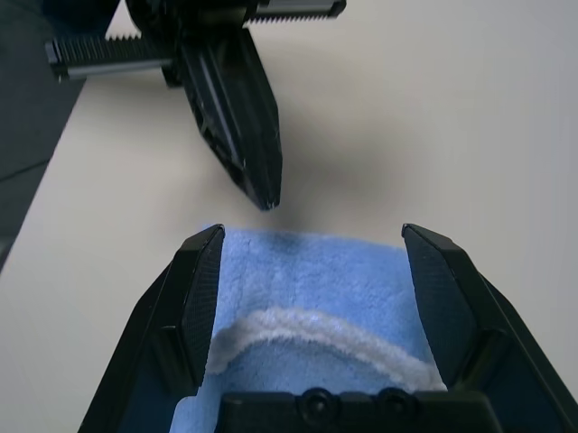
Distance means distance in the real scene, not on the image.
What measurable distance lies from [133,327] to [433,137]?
229mm

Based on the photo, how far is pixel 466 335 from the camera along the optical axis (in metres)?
0.08

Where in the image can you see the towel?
[307, 280]

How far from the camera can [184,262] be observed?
10.5 centimetres

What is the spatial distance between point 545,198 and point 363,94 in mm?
138

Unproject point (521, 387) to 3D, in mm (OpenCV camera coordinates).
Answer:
(46, 33, 68)

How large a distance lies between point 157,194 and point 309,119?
0.371 ft

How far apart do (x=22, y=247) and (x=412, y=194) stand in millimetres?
233

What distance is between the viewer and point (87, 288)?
0.19 m

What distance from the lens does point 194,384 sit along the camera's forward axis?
3.81 inches

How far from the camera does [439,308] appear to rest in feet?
0.31

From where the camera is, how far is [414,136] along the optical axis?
0.806 ft

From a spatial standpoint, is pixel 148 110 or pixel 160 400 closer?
pixel 160 400

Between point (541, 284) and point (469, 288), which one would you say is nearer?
point (469, 288)

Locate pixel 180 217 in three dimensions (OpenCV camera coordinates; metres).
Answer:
(-0.062, 0.001, 0.213)

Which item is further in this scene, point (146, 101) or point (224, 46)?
point (146, 101)

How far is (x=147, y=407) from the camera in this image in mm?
77

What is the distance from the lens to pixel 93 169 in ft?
0.73
